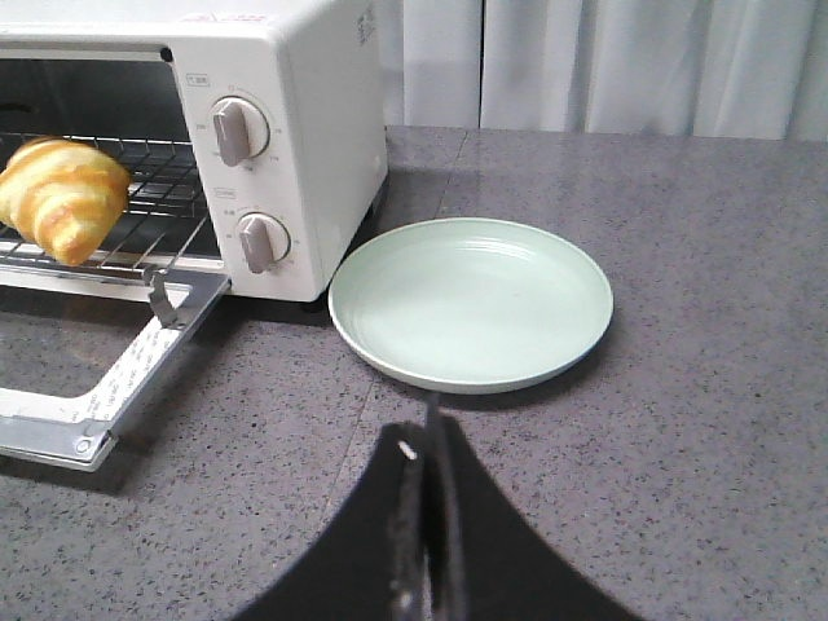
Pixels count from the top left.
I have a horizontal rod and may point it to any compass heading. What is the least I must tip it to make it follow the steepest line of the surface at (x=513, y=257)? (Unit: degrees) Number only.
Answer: 23
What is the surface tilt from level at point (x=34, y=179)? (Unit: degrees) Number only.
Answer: 29
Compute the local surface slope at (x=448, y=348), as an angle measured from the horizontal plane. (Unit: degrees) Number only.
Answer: 2
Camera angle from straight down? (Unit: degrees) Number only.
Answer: 53
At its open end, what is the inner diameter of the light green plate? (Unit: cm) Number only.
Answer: 19
